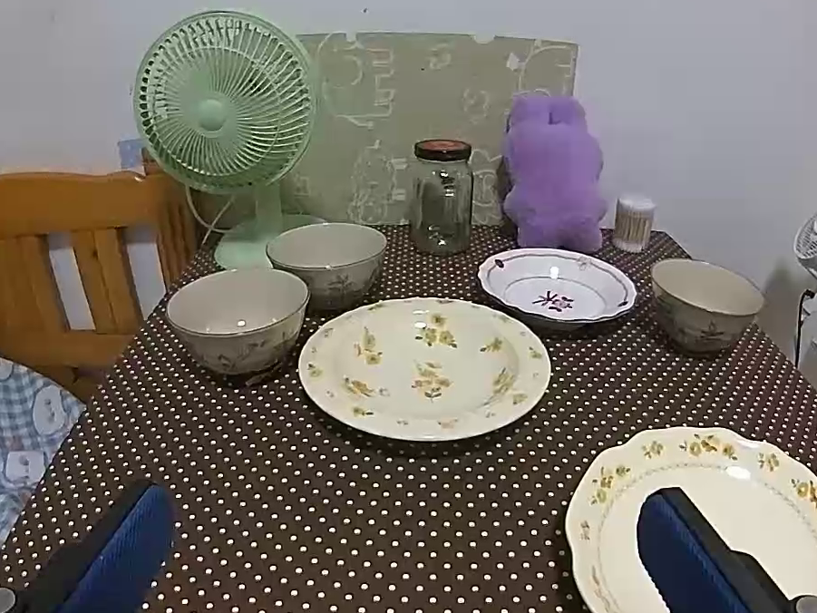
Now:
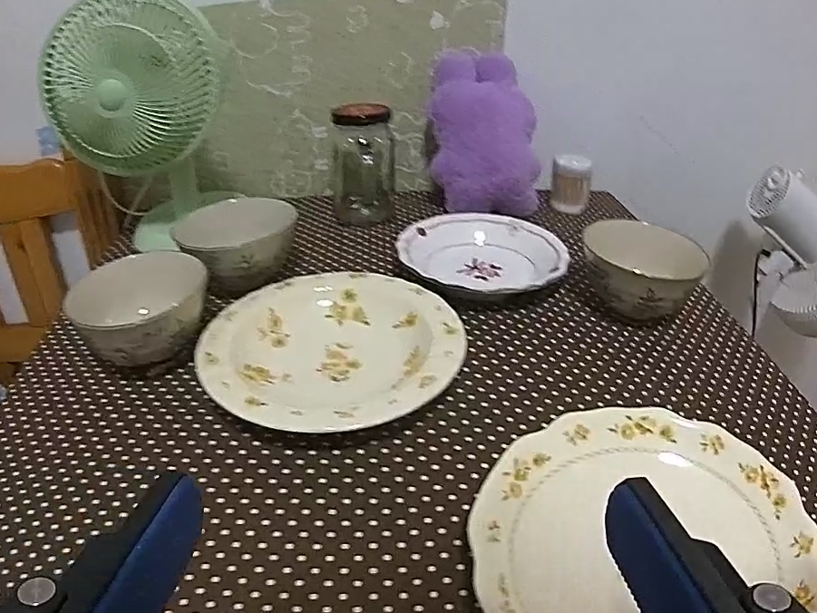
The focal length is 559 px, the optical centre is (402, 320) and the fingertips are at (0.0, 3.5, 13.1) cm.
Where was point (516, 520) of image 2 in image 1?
[602, 522]
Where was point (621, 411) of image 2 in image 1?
[690, 430]
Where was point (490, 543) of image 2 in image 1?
[583, 540]
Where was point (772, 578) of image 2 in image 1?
out of view
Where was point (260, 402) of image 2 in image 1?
[366, 411]
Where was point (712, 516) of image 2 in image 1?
[766, 527]
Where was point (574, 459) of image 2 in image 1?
[649, 471]
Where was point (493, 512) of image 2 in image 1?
[584, 514]
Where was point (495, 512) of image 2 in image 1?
[586, 514]
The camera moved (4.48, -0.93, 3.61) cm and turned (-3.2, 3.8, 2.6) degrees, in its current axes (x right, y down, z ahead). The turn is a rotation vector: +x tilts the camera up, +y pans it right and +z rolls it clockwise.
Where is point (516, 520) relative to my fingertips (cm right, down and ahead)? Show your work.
Same point in image 1: (602, 522)
Lens distortion: too large to triangulate
Depth ≈ 29.1 cm
Right of the camera ≈ 6.3 cm
Down from the camera ≈ 11.1 cm
From the fingertips = (right, down, depth) - fingertips = (6.3, 11.1, 29.1) - (0.0, 3.5, 13.1) = (6.3, 7.6, 16.0) cm
Between the fingers? no
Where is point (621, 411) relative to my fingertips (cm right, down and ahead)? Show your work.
Same point in image 1: (690, 430)
Lens distortion: too large to triangulate
Depth ≈ 34.1 cm
Right of the camera ≈ 14.3 cm
Down from the camera ≈ 5.9 cm
From the fingertips = (right, down, depth) - fingertips = (14.3, 5.9, 34.1) - (0.0, 3.5, 13.1) = (14.3, 2.4, 21.0) cm
Between the fingers? no
